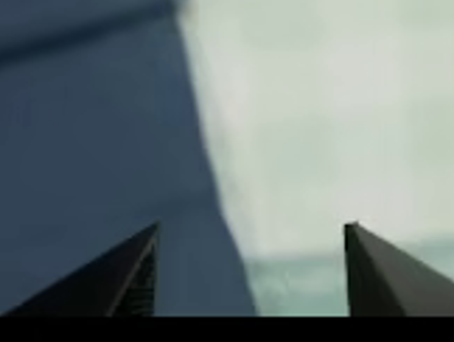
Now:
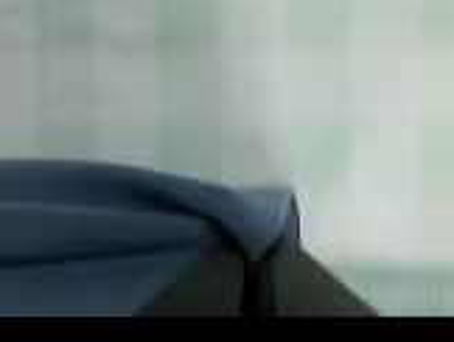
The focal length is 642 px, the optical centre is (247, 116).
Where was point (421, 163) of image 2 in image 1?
[290, 178]
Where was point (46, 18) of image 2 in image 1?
out of view
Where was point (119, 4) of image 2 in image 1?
out of view
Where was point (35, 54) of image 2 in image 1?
out of view
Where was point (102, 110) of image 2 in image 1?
out of view
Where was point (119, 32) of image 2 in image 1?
out of view
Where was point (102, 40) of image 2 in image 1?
out of view
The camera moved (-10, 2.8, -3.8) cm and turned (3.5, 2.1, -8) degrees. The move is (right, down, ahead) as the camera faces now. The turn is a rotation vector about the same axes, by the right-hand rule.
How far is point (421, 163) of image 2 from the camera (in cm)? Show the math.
Same point in image 1: (290, 178)
Lens distortion: small
With the camera's turn undone = (290, 178) rotated by (-3.5, -2.1, 8) degrees = (255, 221)
Shift in x = 255 - 421 = -166 px
Pixels from centre = 255 - 247 = 8 px
Depth = (focal length * move right - pixels from centre * move ahead) / shift = (642 * (-10) - 8 * (-3.8)) / (-166) = (-6420 - (-30.4)) / (-166) = -6389.6 / (-166) = 38.5 cm
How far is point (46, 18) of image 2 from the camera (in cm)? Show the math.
Same point in image 1: out of view, so can't triangulate
Depth ≈ 40.8 cm
